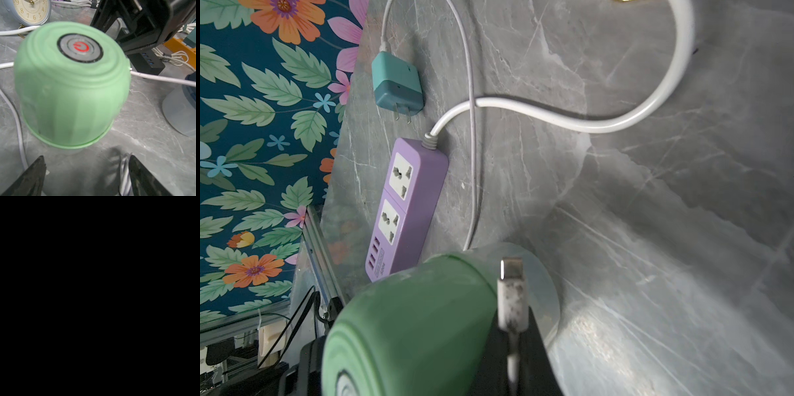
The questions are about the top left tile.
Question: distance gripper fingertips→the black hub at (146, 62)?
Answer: About 23.1 cm.

